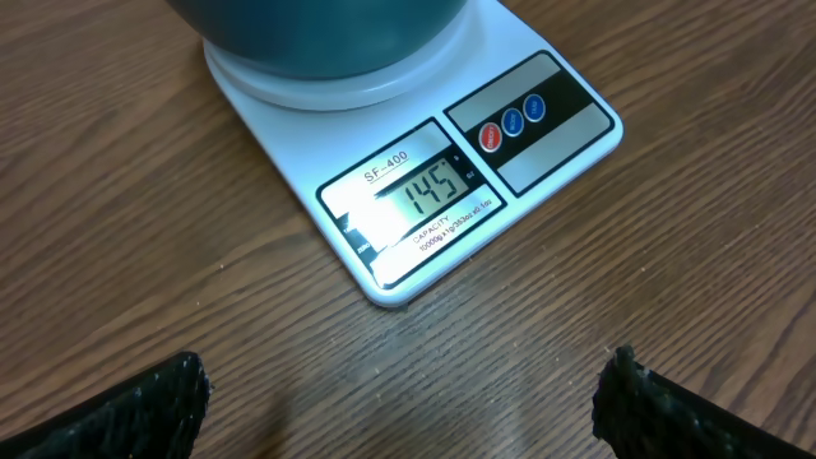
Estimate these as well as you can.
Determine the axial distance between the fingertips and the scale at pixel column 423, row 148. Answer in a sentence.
Along where the gripper points, the separation between its tips and the scale at pixel column 423, row 148 is 11.8 centimetres.

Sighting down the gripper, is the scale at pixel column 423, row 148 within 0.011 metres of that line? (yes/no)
No

